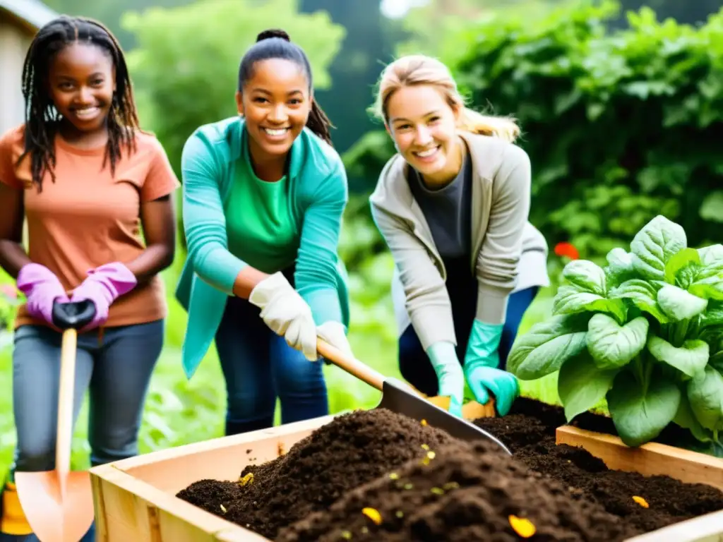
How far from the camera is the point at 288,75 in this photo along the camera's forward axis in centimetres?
193

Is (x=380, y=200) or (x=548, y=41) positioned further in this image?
(x=548, y=41)

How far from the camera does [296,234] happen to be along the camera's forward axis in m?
2.15

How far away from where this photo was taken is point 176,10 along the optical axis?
709 cm

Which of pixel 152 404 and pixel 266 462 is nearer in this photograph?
pixel 266 462

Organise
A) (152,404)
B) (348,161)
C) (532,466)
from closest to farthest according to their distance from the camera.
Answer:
(532,466) < (152,404) < (348,161)

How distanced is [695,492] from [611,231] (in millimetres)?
2921

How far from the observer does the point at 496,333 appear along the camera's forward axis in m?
2.18

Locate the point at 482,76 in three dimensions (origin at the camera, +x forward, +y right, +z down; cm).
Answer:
(471, 76, -122)

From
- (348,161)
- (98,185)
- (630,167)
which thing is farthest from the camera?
(348,161)

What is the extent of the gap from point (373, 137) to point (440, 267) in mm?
3691

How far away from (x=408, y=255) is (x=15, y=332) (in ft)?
3.62

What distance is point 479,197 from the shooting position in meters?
2.11

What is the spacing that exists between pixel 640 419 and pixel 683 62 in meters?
2.86

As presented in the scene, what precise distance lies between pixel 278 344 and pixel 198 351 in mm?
229

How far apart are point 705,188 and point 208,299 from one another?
2.92 m

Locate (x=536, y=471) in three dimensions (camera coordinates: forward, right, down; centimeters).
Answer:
(156, 36, 41)

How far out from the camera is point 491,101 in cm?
464

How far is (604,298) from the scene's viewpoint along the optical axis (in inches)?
64.9

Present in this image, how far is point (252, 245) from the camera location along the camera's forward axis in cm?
213

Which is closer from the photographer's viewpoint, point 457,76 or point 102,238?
point 102,238

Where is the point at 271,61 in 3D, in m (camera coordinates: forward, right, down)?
(1.92, -0.23, -0.54)

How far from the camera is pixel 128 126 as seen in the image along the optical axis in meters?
2.16
